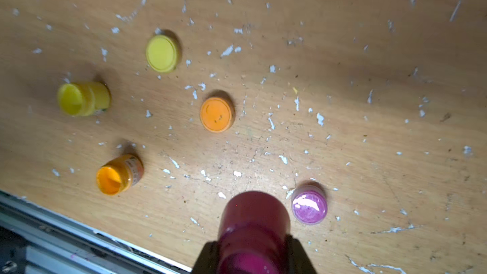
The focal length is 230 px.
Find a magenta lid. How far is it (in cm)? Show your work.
Position in the image: (308, 207)
Edges: (291, 205), (327, 201)
Size in the image = sqrt((327 - 291)^2 + (205 - 201)^2) = 36 px
True size: about 3.3 cm
Depth = focal length * true size / size in the image = 230 * 3.3 / 36 = 21.1 cm
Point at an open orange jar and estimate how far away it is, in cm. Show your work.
Position in the image: (119, 174)
Edges: (111, 160), (129, 188)
Size in the image = sqrt((129 - 111)^2 + (188 - 160)^2) = 33 px
True size: about 3.3 cm
Depth = focal length * true size / size in the image = 230 * 3.3 / 33 = 23.0 cm
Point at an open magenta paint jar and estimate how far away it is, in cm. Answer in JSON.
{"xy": [255, 211], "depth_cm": 9.0}
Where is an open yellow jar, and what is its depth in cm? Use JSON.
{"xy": [82, 99], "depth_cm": 21.8}
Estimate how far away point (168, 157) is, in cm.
24.6
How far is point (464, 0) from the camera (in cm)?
17.2
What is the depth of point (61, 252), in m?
0.297
